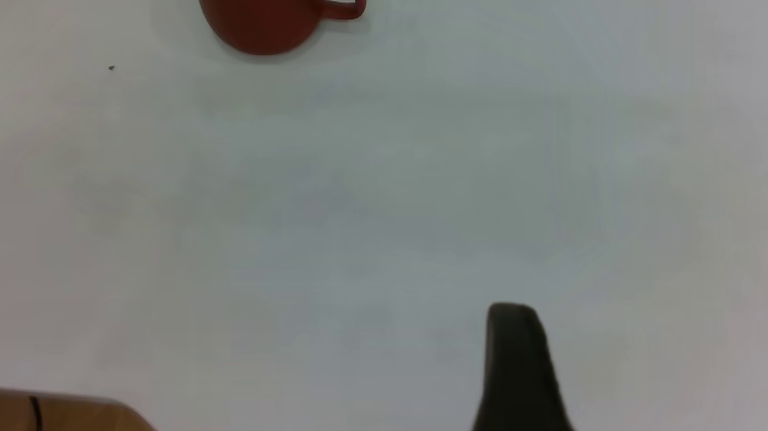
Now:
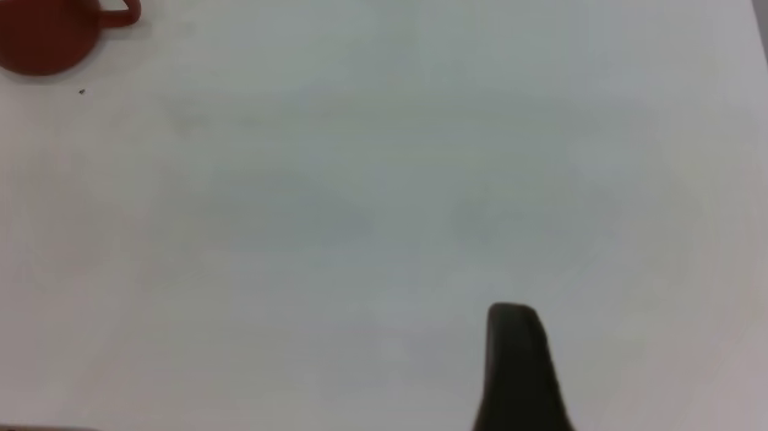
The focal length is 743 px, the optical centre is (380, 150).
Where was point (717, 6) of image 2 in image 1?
[754, 3]
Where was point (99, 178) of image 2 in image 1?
[128, 155]
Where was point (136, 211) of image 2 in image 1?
[162, 189]
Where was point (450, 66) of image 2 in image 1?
[478, 56]
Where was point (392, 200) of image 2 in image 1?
[415, 187]
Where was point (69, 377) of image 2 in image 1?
[92, 349]
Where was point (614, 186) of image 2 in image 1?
[640, 182]
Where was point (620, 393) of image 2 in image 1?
[638, 389]
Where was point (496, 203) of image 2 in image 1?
[520, 195]
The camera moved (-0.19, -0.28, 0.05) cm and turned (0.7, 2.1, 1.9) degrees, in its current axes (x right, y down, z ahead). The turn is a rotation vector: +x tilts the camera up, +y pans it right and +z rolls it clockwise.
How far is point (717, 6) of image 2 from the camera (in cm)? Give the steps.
Match in image 1: (754, 3)
Lens distortion: small
With the camera's turn undone = (754, 3) rotated by (-0.7, -2.1, -1.9) degrees = (715, 3)
Parallax in y = 3 − 6 = -3 px, too small to triangulate
Estimated depth ≈ 60.8 cm
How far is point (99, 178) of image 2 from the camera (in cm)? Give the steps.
Match in image 1: (128, 155)
Lens distortion: small
With the camera's turn undone = (128, 155) rotated by (-0.7, -2.1, -1.9) degrees = (98, 173)
Parallax in y = 173 − 178 = -5 px, too small to triangulate
Estimated depth ≈ 53.1 cm
